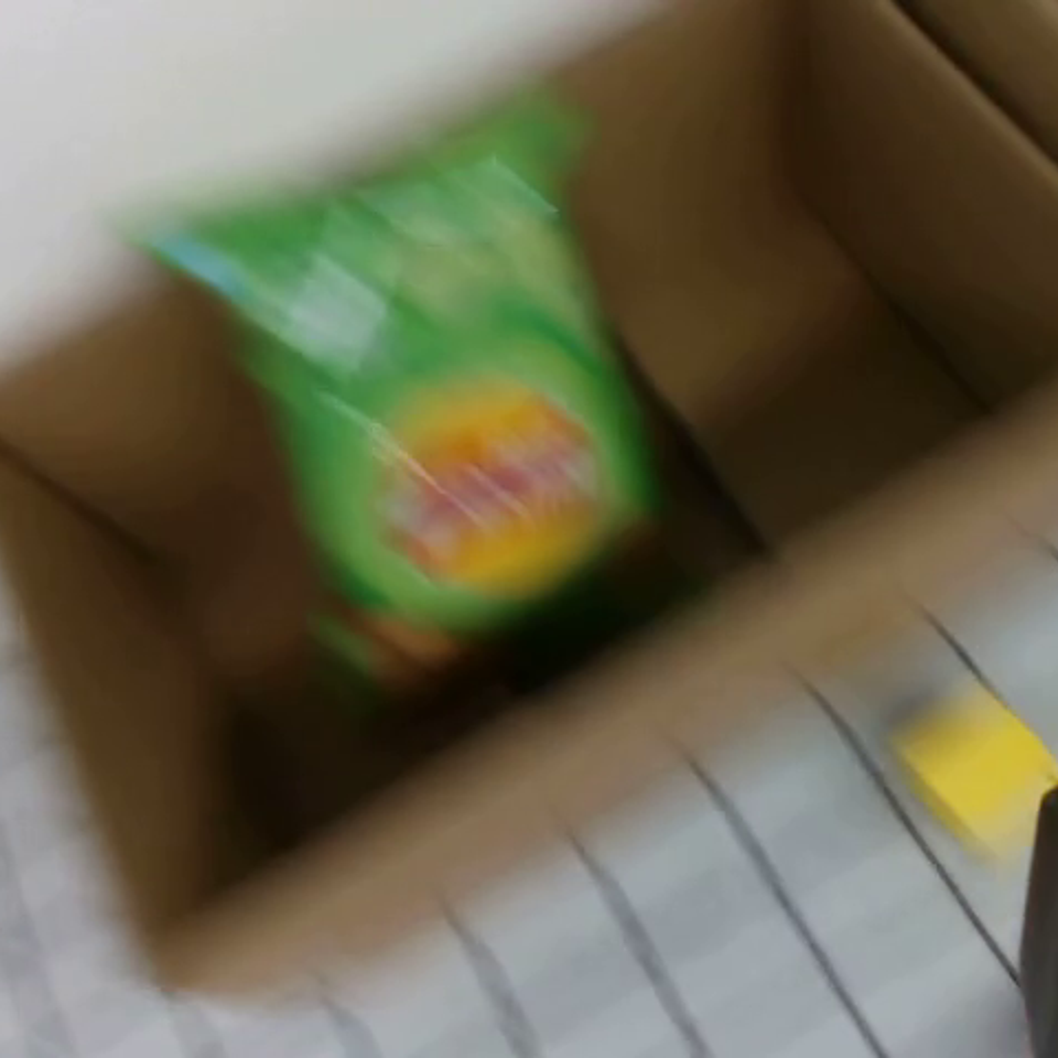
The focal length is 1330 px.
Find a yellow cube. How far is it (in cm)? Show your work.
Location: (979, 761)
Edge pixels: (935, 814), (1026, 724)
Span in the image = √((1026 − 935)² + (814 − 724)²) = 128 px
True span ≈ 4.1 cm
Distance = focal length × true span ÷ span in the image = 1330 × 4.1 ÷ 128 = 42.6 cm
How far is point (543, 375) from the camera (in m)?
0.432
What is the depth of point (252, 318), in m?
0.404
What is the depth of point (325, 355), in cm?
41.1
